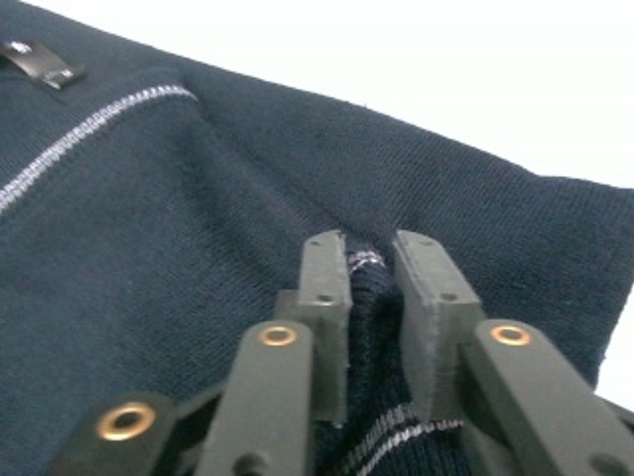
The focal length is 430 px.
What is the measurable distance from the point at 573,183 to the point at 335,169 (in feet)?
0.244

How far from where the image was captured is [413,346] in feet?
0.277

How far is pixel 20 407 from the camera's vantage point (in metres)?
0.100

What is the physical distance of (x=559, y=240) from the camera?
11.4 cm

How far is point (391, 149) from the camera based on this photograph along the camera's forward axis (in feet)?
0.485

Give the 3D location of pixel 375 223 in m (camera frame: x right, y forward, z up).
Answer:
(0.018, 0.130, 0.004)

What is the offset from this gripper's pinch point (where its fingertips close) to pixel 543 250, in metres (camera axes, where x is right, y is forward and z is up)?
(0.048, 0.001, 0.003)

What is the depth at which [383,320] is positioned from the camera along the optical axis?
0.312 ft

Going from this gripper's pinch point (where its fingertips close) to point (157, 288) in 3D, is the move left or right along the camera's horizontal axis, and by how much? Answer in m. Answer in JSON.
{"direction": "left", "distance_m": 0.055}

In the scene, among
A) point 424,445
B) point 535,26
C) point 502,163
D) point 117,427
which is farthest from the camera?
point 535,26

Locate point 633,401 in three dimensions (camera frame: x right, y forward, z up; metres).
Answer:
(0.075, 0.099, -0.039)

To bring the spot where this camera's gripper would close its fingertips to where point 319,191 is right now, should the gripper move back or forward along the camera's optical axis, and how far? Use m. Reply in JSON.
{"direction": "forward", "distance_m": 0.034}

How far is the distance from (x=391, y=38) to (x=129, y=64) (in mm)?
116

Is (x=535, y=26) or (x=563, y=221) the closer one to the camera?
(x=563, y=221)

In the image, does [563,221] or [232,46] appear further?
[232,46]

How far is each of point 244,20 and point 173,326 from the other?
0.167 meters

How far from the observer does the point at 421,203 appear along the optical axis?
0.433 feet

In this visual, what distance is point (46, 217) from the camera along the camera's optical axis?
14.2 centimetres

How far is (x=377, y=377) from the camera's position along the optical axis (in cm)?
9.3

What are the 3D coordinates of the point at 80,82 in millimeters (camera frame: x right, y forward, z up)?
(-100, 185, 66)

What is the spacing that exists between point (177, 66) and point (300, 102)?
0.197 ft

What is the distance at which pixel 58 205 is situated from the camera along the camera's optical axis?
144mm

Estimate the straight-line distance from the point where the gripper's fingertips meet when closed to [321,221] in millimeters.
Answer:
27

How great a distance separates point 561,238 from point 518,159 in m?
0.048

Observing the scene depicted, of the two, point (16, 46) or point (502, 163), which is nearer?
point (502, 163)

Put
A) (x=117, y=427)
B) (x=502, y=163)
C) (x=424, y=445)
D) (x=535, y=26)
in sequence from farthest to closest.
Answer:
(x=535, y=26), (x=502, y=163), (x=424, y=445), (x=117, y=427)

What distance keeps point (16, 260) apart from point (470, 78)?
0.575 ft
